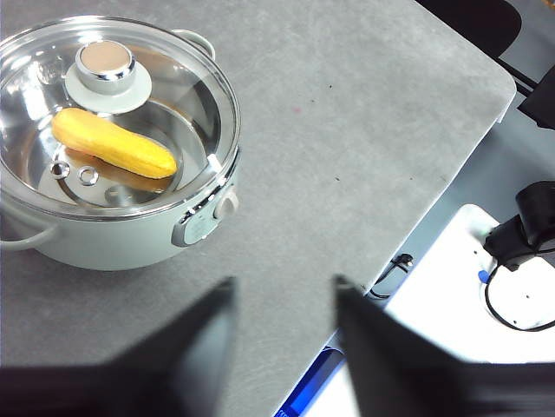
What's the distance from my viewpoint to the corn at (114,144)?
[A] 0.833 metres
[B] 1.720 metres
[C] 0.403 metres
[C] 0.403 metres

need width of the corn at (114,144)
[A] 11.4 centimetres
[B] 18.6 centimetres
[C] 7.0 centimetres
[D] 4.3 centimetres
[D] 4.3 centimetres

